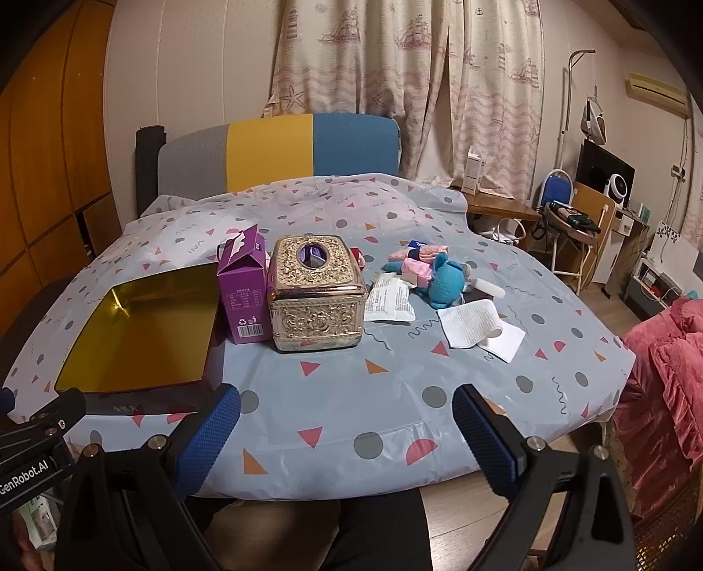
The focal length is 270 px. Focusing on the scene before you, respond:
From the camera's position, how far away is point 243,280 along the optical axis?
1.038 feet

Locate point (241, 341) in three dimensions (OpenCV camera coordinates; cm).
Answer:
(-15.1, 5.1, 36.9)

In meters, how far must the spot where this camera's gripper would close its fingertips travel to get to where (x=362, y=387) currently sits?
0.202

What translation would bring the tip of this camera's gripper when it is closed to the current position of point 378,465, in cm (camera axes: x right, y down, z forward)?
(3.3, 12.9, 11.6)

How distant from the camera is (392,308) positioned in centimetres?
42.2

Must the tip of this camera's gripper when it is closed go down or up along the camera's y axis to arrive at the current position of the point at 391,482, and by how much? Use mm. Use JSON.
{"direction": "down", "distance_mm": 149}

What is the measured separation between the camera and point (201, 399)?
261 millimetres

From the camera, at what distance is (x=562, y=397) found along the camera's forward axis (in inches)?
11.33

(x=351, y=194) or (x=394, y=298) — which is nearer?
(x=394, y=298)

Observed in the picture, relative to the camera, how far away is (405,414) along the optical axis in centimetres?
28.8

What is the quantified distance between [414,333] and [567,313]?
39.6 cm

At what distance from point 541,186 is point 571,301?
1579 millimetres

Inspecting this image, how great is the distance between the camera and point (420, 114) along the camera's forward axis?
995 millimetres

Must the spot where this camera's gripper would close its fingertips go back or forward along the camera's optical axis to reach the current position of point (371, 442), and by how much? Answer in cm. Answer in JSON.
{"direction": "forward", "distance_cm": 13.3}

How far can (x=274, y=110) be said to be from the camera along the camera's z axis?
104.9cm

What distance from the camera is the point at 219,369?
0.312 metres

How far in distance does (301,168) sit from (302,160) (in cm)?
3.4

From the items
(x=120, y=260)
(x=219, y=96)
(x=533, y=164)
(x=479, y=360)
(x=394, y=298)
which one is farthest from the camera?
(x=533, y=164)

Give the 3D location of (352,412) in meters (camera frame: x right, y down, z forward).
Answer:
(0.008, 0.120, 0.291)

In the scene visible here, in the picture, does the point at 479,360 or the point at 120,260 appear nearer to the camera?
the point at 479,360

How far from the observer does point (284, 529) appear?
53.4 centimetres

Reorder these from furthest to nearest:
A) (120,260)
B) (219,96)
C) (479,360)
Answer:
(219,96), (120,260), (479,360)

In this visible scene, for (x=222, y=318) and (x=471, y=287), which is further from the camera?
(x=471, y=287)

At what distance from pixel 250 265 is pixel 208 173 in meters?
0.990

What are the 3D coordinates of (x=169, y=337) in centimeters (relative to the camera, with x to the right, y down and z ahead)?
(-28.5, 4.9, 36.9)

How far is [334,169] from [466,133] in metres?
0.781

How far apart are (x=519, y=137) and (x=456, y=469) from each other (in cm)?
165.8
